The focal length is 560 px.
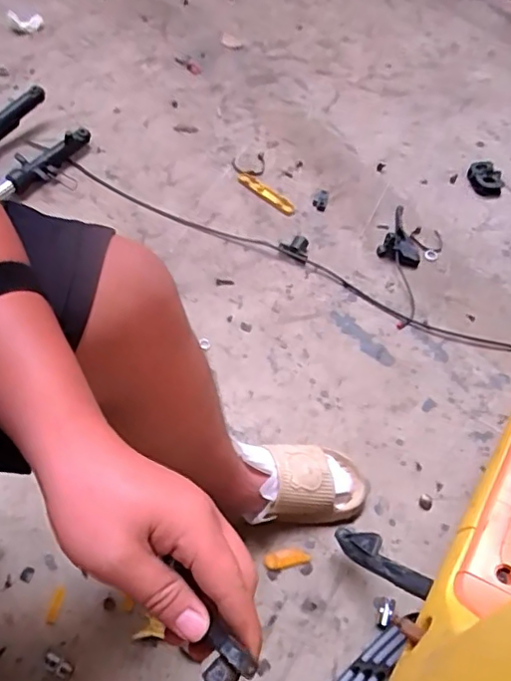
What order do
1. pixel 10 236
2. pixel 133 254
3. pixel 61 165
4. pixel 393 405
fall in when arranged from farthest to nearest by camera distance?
1. pixel 61 165
2. pixel 393 405
3. pixel 133 254
4. pixel 10 236

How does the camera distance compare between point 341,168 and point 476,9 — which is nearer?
point 341,168

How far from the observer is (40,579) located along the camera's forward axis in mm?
778

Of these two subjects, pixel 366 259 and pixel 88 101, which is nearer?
pixel 366 259

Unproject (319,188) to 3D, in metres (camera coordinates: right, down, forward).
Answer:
(0.132, -0.316, 1.260)

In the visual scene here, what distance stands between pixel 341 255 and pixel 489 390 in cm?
39.0

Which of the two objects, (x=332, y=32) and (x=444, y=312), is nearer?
(x=444, y=312)

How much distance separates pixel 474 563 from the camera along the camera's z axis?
54.9cm

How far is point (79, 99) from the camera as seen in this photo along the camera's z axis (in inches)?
54.84

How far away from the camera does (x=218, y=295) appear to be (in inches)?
43.30

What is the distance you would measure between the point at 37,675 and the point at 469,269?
105.1cm

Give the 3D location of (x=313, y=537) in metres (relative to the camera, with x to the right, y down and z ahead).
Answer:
(0.088, 0.306, 0.846)

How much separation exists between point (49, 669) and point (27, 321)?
627mm

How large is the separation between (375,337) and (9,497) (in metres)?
0.69

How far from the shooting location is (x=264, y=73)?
1.46m

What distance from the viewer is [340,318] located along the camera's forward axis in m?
1.09

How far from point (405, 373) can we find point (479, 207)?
1.585 feet

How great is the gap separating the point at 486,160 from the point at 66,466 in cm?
132.4

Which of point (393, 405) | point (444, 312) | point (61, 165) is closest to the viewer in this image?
point (393, 405)

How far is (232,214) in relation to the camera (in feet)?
3.99

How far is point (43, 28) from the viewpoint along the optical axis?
1514 millimetres

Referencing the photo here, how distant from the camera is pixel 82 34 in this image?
152.6 cm

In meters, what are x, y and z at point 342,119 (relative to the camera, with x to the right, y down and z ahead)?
(0.198, -0.506, 1.397)
